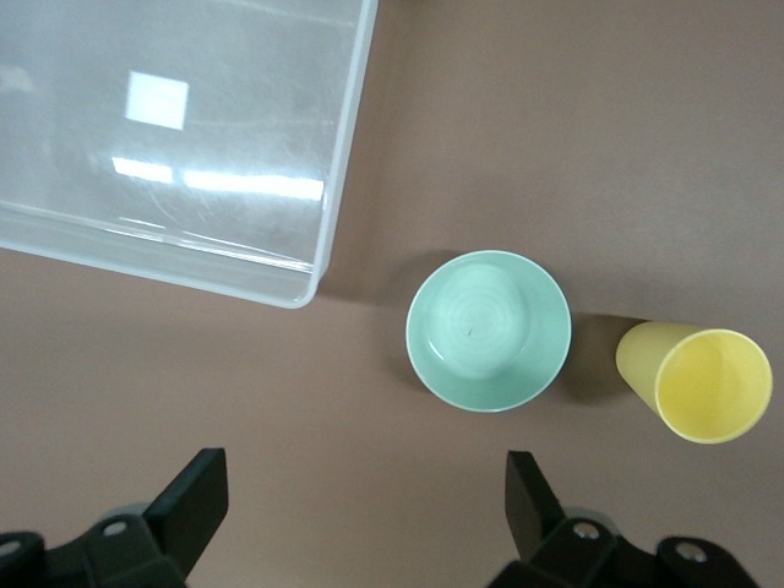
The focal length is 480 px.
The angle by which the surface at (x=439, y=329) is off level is 3°.
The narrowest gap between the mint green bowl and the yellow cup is 4.8cm.
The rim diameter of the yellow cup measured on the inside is 7.1cm.
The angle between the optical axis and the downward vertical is 7°.
